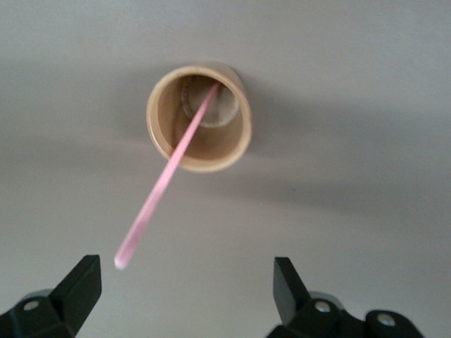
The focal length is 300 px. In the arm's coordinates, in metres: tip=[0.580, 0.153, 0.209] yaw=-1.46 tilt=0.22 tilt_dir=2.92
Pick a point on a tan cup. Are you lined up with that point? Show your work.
Tan cup: at (217, 146)
Going straight down, the gripper lands at: (211, 149)
Offset right in the picture ≈ 0.010 m
Offset up in the picture ≈ 0.027 m
Picture right, in the arm's axes = (cos(yaw), sin(yaw)) = (cos(-1.46), sin(-1.46)) = (0.111, -0.994)
Picture up, in the arm's axes = (-sin(yaw), cos(yaw)) = (0.994, 0.111)
Move = offset right × picture right + offset up × picture up = 0.010 × (0.111, -0.994) + 0.027 × (0.994, 0.111) = (0.028, -0.007) m
New position = tip + move = (0.580, 0.153) + (0.028, -0.007) = (0.608, 0.146) m
Distance to move = √(0.028² + (-0.007)²) = 0.029 m
Lined up (within 0.02 m)? 0.029 ≥ 0.02, so no
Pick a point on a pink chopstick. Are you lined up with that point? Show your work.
Pink chopstick: at (127, 248)
Going straight down, the gripper lands at: (211, 149)
Offset right in the picture ≈ -0.040 m
Offset up in the picture ≈ -0.002 m
Picture right, in the arm's axes = (cos(yaw), sin(yaw)) = (cos(-1.46), sin(-1.46)) = (0.111, -0.994)
Picture up, in the arm's axes = (-sin(yaw), cos(yaw)) = (0.994, 0.111)
Move = offset right × picture right + offset up × picture up = -0.040 × (0.111, -0.994) + (-0.002) × (0.994, 0.111) = (-0.006, 0.040) m
New position = tip + move = (0.580, 0.153) + (-0.006, 0.040) = (0.574, 0.193) m
Distance to move = √((-0.006)² + 0.040²) = 0.040 m
Lined up (within 0.02 m)? 0.040 ≥ 0.02, so no
